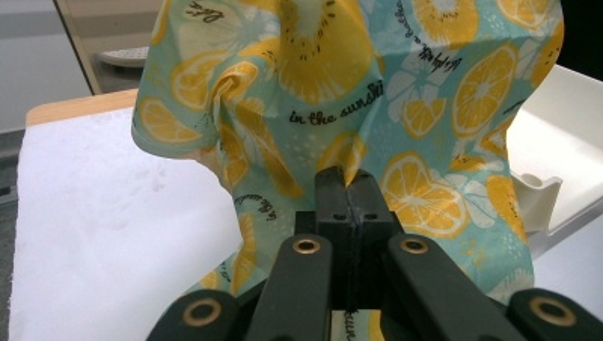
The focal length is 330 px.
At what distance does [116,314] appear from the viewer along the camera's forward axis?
239 millimetres

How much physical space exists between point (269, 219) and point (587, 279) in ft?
1.01

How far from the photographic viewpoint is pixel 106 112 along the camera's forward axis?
1.547 feet

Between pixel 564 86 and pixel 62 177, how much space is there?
0.65m

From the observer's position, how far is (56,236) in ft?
0.95

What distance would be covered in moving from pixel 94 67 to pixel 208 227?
1.36 meters

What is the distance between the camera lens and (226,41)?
11.2cm

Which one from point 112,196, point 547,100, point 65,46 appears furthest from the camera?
point 65,46

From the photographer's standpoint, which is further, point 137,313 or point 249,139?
point 137,313

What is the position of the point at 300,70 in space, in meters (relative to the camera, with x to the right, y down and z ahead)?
(0.000, -0.029, 0.097)

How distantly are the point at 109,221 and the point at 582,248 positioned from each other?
0.45 metres

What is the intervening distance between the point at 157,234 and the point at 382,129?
0.25 meters

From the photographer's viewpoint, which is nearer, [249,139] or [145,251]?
[249,139]

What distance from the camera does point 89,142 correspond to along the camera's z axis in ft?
1.29

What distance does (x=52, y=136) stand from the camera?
0.40m

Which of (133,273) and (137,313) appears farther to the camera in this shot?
(133,273)

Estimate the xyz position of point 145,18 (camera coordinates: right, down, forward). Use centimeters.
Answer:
(-62.0, -60.3, 131.4)

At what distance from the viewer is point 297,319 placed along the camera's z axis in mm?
51

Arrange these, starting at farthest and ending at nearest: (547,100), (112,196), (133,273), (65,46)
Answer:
(65,46)
(547,100)
(112,196)
(133,273)

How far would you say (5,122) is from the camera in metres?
1.24

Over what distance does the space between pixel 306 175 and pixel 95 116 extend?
1.404 feet

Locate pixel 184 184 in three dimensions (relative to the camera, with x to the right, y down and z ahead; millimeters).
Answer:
(-123, 15, 347)

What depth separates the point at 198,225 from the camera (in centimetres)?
30.6
